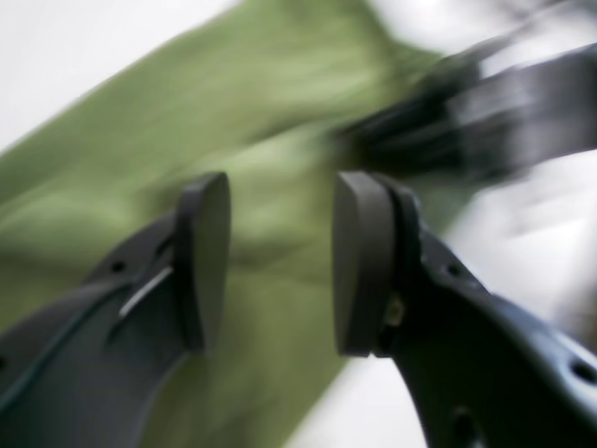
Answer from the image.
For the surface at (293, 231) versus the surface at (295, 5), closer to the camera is the surface at (293, 231).
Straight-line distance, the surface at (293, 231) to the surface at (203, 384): 10 centimeters.
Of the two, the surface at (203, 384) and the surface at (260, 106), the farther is the surface at (260, 106).
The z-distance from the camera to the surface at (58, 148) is 23 centimeters.
